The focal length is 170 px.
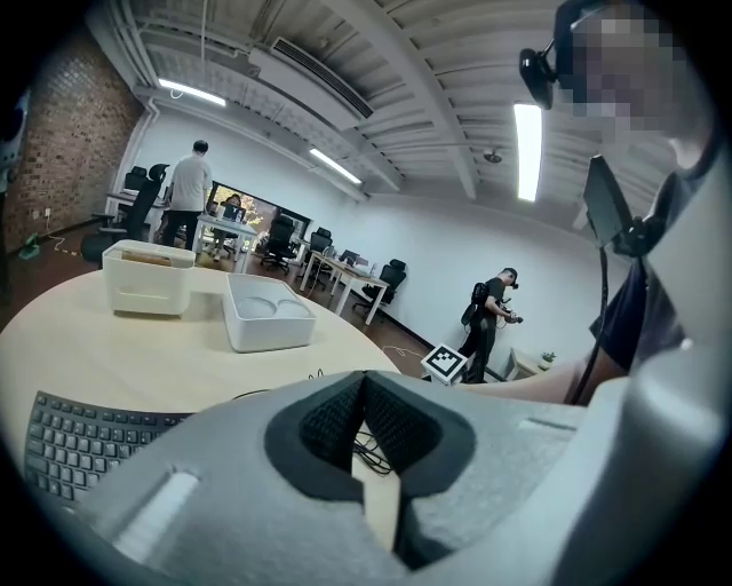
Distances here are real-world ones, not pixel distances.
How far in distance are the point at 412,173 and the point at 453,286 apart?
248.0cm

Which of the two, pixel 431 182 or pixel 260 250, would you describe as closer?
pixel 431 182

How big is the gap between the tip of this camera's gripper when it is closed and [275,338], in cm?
33.0

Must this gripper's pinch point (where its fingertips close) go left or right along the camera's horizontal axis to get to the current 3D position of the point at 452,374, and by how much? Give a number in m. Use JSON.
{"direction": "right", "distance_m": 0.145}

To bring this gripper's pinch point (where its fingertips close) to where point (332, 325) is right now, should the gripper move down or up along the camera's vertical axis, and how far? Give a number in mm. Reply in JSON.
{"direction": "down", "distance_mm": 83}

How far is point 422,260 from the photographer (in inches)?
123.14

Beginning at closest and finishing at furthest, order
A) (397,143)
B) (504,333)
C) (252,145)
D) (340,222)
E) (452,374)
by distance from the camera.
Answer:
(452,374) < (504,333) < (397,143) < (252,145) < (340,222)

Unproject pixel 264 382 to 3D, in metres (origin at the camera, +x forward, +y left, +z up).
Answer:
(0.274, 0.187, -0.178)

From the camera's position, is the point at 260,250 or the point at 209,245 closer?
the point at 209,245

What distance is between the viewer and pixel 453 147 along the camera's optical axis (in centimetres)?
160.0

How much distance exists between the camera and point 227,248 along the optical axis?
295.6cm

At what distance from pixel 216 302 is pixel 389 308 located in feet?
10.526

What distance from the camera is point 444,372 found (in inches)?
10.71

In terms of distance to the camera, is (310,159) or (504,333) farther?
(310,159)

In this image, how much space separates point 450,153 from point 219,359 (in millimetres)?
2746

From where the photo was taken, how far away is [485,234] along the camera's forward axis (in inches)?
94.76

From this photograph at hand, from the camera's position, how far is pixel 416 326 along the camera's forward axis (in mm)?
3043

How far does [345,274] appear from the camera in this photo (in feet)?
6.786

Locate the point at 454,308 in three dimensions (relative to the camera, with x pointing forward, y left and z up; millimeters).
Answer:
(2646, -1484, -333)

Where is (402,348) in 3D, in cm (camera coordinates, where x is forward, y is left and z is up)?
(248.1, -56.2, -90.7)

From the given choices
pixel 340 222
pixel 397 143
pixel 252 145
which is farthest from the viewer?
pixel 340 222

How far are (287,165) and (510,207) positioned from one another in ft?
15.625

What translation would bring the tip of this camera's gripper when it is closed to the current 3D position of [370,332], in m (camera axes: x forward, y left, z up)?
(2.444, -0.073, -0.615)

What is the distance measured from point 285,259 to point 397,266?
9.316 ft

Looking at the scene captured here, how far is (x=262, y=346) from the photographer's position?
340 mm

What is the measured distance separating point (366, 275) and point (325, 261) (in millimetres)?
646

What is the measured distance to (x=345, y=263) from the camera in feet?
8.581
